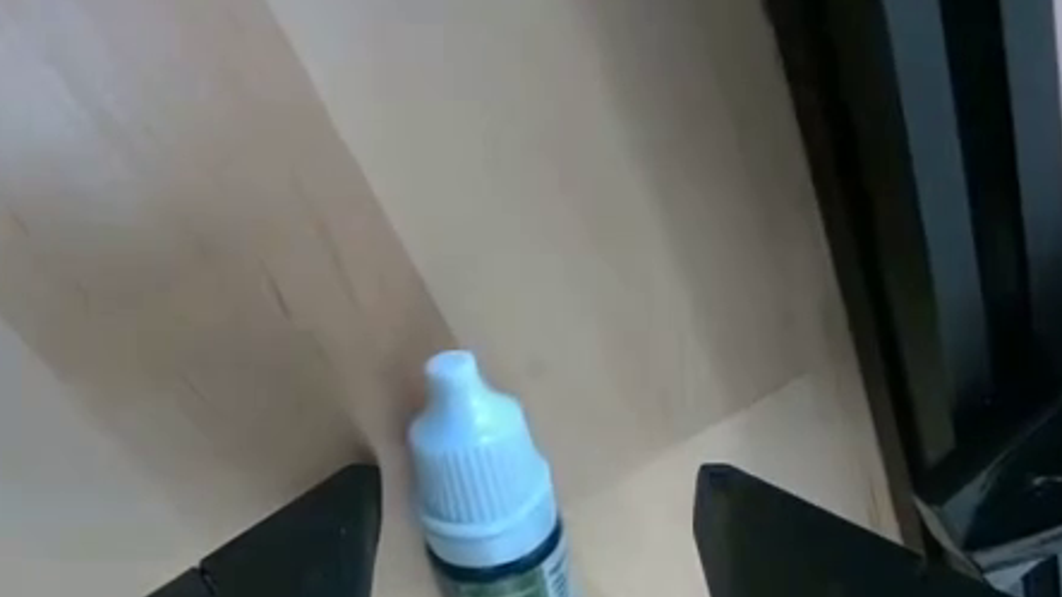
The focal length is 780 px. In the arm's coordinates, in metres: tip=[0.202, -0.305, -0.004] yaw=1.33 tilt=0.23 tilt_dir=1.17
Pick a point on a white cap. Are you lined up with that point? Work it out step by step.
White cap: at (487, 531)
Where the gripper would land: (554, 512)
Gap right in the image ≈ -0.012 m
Gap up in the image ≈ 0.002 m
Image right, in the arm's axes = (cos(yaw), sin(yaw)) = (cos(1.33), sin(1.33)) = (0.238, 0.971)
Image up, in the arm's axes = (-sin(yaw), cos(yaw)) = (-0.971, 0.238)
Move = gap right · image right + gap up · image up = -0.012 · (0.238, 0.971) + 0.002 · (-0.971, 0.238) = (-0.005, -0.011) m
Goal = tip + move = (0.202, -0.305) + (-0.005, -0.011) = (0.197, -0.316) m
Distance to move = √((-0.005)² + (-0.011)²) = 0.012 m
Lined up (within 0.02 m)? 0.012 < 0.02, so yes
